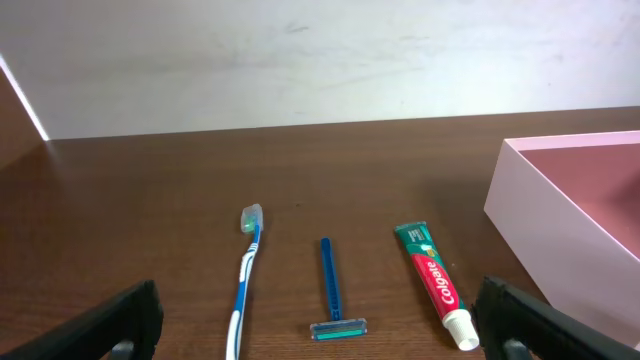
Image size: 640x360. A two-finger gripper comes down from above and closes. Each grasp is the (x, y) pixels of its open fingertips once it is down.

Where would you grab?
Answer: [[337, 318], [340, 355]]

